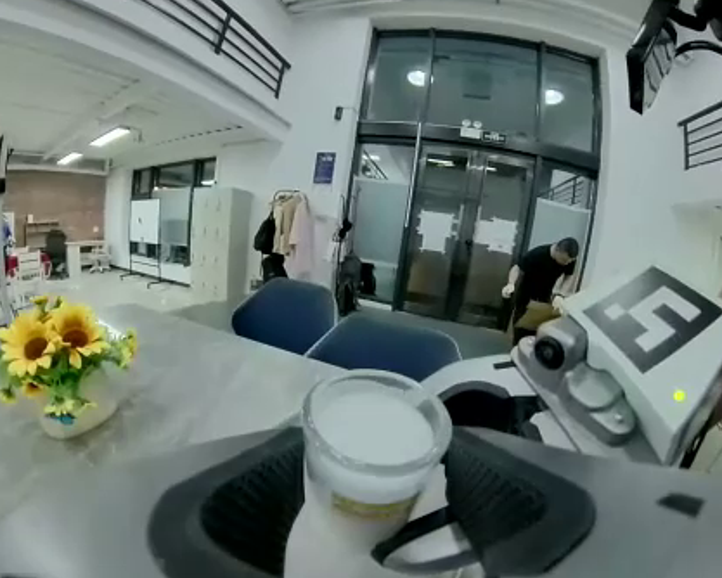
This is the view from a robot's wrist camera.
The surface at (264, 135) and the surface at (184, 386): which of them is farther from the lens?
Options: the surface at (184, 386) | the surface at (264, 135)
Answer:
the surface at (264, 135)
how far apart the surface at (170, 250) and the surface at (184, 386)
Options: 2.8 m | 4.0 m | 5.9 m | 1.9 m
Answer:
5.9 m
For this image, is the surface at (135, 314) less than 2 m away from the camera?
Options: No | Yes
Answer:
Yes
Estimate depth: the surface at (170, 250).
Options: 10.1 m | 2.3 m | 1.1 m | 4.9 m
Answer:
4.9 m
